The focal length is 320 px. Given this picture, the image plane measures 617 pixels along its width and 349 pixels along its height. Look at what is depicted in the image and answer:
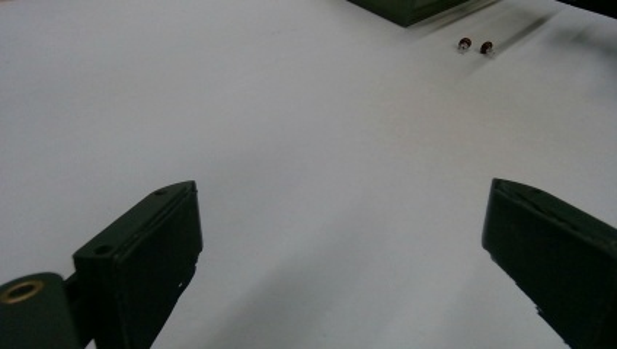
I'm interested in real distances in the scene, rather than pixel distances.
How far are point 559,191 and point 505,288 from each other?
0.093m

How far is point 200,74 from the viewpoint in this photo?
247 mm

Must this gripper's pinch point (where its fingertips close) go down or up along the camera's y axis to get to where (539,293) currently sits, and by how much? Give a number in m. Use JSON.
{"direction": "down", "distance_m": 0.021}

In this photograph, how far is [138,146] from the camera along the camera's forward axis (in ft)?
0.628

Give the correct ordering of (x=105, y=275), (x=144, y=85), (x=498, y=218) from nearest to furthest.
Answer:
1. (x=105, y=275)
2. (x=498, y=218)
3. (x=144, y=85)

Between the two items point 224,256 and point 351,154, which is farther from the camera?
point 351,154

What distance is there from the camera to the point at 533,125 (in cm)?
24.6

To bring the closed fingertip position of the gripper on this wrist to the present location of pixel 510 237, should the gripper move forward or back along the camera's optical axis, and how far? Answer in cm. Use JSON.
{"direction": "back", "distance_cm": 3.2}

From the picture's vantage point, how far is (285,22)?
0.325 m

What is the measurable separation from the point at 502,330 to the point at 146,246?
0.151m

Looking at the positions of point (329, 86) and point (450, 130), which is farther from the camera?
point (329, 86)

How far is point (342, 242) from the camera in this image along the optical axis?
0.161 metres

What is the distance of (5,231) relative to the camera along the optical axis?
147mm

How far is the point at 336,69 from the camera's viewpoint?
0.273 meters

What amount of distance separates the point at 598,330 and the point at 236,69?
0.839ft

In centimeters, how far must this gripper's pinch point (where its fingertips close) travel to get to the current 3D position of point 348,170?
8.3

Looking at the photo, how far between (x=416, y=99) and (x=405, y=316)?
175 millimetres

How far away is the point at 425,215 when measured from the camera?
177 mm

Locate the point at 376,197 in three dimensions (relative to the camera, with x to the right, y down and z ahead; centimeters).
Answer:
(3.9, 1.3, 18.3)

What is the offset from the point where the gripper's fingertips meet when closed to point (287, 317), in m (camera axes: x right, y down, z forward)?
(-0.019, 0.054, 0.021)

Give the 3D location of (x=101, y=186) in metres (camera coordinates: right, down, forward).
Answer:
(-0.112, 0.006, 0.169)

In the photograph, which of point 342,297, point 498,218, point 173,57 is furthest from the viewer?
point 173,57

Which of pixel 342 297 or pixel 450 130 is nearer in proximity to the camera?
pixel 342 297

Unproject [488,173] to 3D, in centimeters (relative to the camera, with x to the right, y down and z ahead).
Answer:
(11.7, -0.1, 20.5)

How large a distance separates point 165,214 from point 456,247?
5.79 inches

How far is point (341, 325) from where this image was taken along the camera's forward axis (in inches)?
5.29
